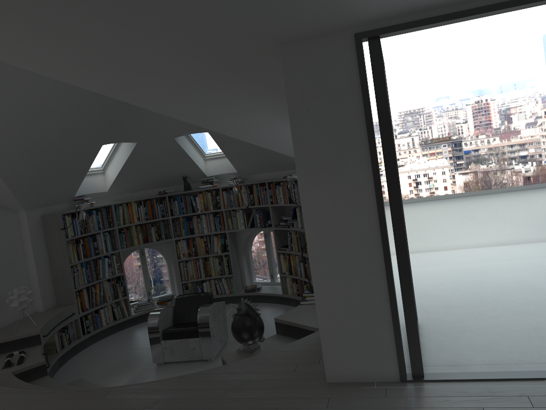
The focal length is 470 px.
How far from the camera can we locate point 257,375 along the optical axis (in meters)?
3.72

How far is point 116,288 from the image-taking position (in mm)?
7687

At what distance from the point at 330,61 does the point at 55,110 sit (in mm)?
3372

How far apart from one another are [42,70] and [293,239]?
4.65 metres

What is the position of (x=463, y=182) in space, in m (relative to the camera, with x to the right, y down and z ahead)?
(7.49, -0.33, 18.63)

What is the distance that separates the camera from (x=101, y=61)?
3.43 metres

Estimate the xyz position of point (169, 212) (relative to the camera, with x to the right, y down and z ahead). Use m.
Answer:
(-1.77, 0.38, 8.11)

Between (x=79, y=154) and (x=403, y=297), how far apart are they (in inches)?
192

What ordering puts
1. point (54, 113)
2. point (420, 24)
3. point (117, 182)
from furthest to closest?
point (117, 182)
point (54, 113)
point (420, 24)

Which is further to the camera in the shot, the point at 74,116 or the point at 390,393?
the point at 74,116

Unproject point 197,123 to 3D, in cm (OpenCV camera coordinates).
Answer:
(-70, -62, 439)

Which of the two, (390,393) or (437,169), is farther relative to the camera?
(437,169)

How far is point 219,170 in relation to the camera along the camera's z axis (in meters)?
8.28

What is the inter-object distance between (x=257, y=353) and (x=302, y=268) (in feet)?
9.15

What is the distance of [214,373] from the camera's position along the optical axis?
152 inches

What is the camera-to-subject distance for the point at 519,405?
2804mm

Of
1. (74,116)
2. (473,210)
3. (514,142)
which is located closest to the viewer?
(74,116)

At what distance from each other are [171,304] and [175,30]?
5.95 meters

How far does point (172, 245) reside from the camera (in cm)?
847

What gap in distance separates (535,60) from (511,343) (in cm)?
1598

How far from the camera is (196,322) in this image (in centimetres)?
626

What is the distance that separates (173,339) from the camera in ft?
19.5

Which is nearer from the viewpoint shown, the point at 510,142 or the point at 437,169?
the point at 510,142
